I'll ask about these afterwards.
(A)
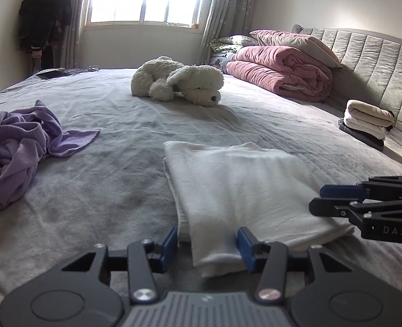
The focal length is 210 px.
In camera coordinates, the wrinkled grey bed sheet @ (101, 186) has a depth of 0.203 meters.
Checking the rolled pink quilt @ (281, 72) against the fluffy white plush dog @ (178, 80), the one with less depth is the fluffy white plush dog.
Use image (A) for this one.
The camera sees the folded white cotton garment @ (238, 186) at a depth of 0.204 meters.
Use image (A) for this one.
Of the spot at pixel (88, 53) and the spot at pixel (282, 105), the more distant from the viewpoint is the spot at pixel (88, 53).
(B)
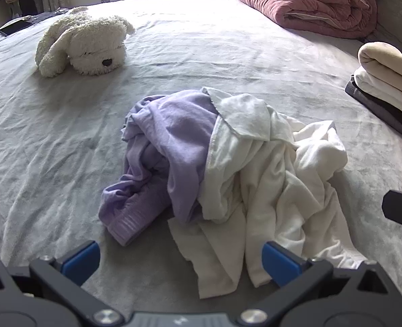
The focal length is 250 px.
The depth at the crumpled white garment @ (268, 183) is 0.226 meters.
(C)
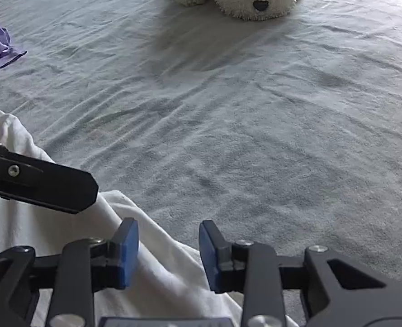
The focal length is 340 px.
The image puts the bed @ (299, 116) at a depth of 0.268 meters.
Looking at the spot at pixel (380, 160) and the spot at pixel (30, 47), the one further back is the spot at pixel (30, 47).
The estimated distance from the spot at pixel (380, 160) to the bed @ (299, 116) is 0.078 meters.
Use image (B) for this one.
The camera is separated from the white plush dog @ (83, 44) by 0.416 meters.
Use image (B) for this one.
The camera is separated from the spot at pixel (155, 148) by 0.224 meters.
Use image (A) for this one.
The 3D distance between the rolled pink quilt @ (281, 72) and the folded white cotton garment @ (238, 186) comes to 1.157 meters.
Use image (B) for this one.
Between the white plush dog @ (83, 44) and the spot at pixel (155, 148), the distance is 0.347 meters.
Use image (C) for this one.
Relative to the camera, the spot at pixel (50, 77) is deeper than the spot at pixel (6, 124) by 0.089 meters.
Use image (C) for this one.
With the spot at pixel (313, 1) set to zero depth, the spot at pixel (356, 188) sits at -0.268 meters.
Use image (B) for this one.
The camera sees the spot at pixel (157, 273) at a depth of 0.198 meters.
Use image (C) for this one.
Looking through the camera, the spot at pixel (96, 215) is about 0.190 meters away.
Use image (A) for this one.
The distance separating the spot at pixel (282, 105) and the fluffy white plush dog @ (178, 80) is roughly 0.485 meters.
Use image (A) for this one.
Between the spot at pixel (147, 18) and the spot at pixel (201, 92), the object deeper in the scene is the spot at pixel (147, 18).
